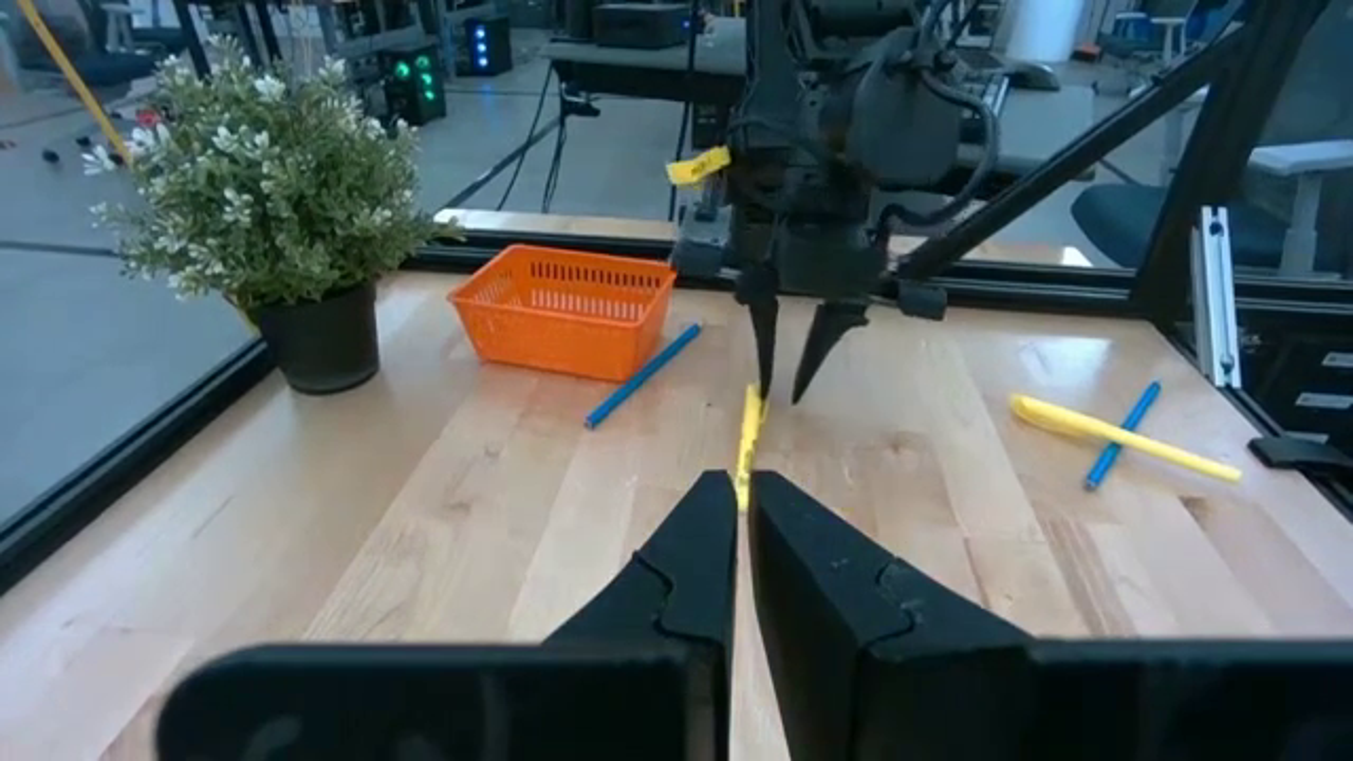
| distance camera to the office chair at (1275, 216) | 1462 mm. |
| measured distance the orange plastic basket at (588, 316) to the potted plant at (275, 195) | 268 mm. |
